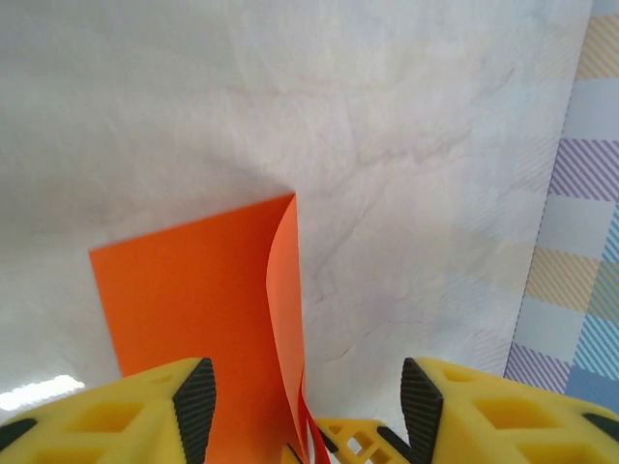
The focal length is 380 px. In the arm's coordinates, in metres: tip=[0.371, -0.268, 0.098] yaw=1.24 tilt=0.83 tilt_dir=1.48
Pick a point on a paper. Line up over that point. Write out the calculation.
Paper: pixel (207, 287)
Going straight down, the gripper lands at: (156, 288)
Error right in the picture ~ 0.022 m
Error up in the picture ~ -0.006 m
Picture right, in the arm's axes = (cos(yaw), sin(yaw)) = (cos(1.24), sin(1.24)) = (0.325, 0.946)
Picture up, in the arm's axes = (-sin(yaw), cos(yaw)) = (-0.946, 0.325)
Move = error right * picture right + error up * picture up = 0.022 * (0.325, 0.946) + (-0.006) * (-0.946, 0.325) = (0.013, 0.019) m
New position = tip + move = (0.371, -0.268) + (0.013, 0.019) = (0.384, -0.249) m
Length of the move = sqrt(0.013**2 + 0.019**2) = 0.023 m
Lined up before the move (within 0.02 m)? 0.023 >= 0.02, so no
